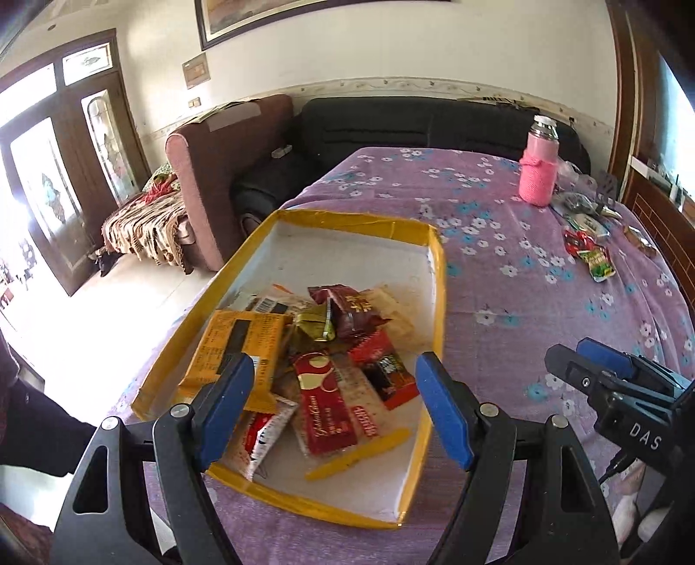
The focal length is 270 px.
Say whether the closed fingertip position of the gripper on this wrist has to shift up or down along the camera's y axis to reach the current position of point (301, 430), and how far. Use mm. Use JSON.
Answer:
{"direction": "down", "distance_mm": 70}

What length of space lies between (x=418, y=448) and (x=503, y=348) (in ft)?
0.449

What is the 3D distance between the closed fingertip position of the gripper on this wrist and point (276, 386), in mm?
91

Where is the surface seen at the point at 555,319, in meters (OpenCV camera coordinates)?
(0.257, 0.040, 0.232)

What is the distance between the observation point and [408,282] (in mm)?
298

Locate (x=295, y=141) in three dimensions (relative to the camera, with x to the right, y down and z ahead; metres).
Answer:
(-0.260, -0.938, 1.562)

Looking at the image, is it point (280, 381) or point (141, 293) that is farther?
point (141, 293)

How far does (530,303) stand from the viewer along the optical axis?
25.6cm

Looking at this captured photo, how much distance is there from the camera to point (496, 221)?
14.60 inches

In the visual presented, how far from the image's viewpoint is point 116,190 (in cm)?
207.8

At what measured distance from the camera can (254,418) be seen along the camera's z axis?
181 mm

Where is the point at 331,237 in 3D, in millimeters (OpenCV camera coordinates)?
(-5, -64, 360)

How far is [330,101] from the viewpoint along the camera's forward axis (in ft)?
4.564

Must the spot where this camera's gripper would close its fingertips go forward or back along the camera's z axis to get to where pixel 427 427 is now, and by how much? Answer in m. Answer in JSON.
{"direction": "forward", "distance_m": 0.023}

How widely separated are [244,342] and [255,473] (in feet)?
0.355

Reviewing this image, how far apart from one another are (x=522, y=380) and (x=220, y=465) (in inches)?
10.63

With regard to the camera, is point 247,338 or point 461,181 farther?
point 461,181

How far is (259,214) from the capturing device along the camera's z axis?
52.19 inches

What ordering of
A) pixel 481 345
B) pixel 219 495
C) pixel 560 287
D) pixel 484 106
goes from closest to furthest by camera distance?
pixel 219 495, pixel 481 345, pixel 560 287, pixel 484 106

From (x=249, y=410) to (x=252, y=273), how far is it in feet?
0.621

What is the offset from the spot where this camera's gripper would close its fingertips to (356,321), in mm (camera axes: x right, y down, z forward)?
(19, -4, 97)

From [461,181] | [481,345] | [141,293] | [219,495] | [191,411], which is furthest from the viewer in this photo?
[141,293]

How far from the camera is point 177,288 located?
1.522m

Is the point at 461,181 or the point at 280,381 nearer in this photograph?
the point at 280,381

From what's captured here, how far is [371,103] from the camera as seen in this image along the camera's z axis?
1307 millimetres

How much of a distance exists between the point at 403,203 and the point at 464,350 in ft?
0.833

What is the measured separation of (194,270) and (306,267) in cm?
157.6
